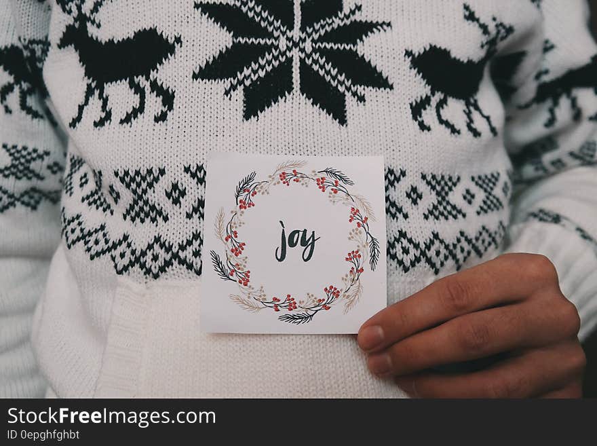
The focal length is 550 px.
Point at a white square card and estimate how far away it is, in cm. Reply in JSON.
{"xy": [292, 244], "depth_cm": 28.1}
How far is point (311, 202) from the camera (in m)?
0.284
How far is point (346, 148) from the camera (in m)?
0.294
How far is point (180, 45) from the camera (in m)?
0.295
